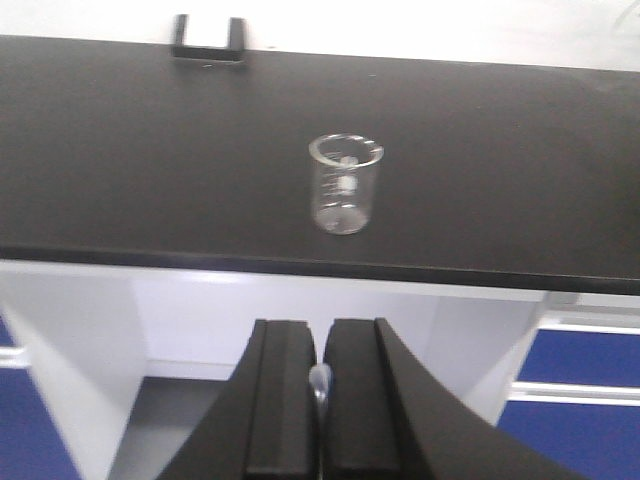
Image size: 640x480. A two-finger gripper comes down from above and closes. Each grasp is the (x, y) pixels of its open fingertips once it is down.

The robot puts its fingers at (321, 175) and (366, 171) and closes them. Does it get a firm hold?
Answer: No

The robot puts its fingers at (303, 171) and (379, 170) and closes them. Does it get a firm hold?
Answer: Yes

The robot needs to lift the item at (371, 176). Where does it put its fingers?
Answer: [[302, 170], [383, 177]]

